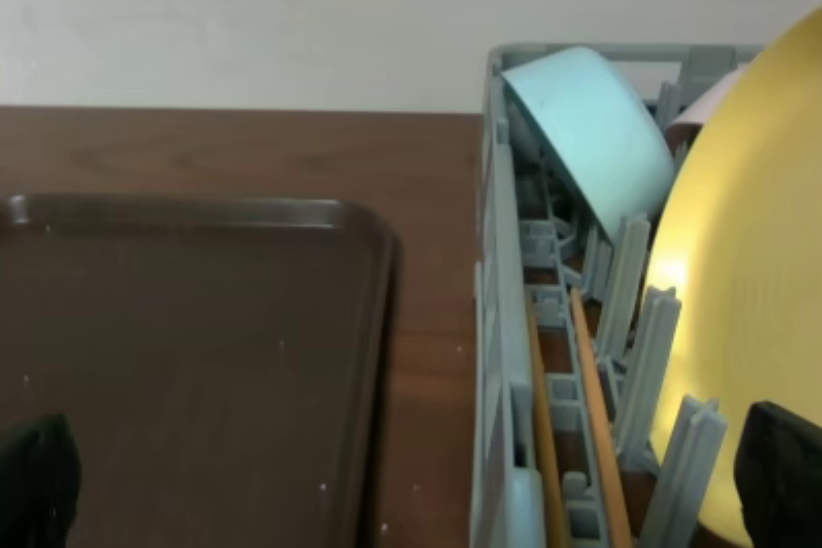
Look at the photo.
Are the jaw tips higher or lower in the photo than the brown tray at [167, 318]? lower
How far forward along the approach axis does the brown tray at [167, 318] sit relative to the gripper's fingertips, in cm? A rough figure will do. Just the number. 24
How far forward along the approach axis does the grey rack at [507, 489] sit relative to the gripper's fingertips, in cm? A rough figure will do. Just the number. 5
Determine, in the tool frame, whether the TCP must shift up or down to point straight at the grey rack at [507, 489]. down
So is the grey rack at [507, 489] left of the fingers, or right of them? right
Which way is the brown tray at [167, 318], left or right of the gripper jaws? left
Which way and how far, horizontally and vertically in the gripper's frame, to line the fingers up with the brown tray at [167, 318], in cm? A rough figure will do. 13 left, 13 down
